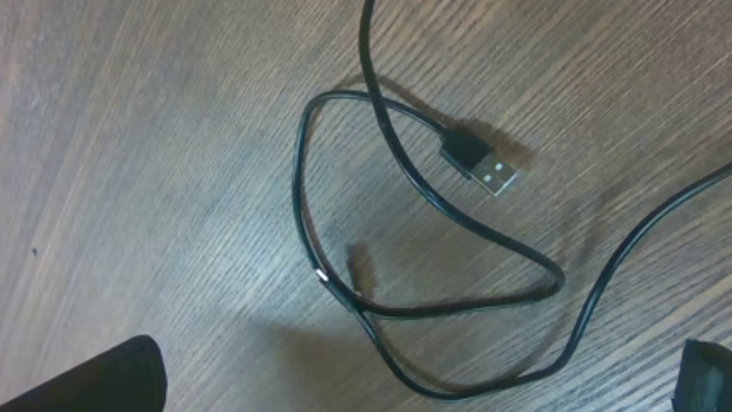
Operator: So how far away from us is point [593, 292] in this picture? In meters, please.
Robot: approximately 0.20 meters
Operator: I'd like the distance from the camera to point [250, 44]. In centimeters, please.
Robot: approximately 25 centimeters
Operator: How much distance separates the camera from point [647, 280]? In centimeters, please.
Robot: approximately 19 centimeters
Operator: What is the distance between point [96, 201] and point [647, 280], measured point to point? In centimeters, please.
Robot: approximately 31 centimeters
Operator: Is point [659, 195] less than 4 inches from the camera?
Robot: no
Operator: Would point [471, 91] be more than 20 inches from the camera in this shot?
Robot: no
